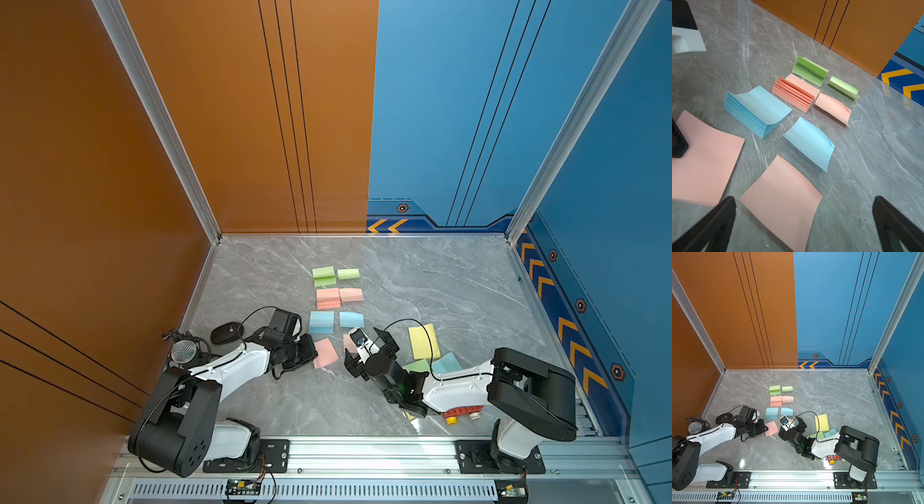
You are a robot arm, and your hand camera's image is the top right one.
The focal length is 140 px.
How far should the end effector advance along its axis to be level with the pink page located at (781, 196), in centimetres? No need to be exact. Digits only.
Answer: 5
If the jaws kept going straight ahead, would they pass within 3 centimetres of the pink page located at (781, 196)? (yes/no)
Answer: no
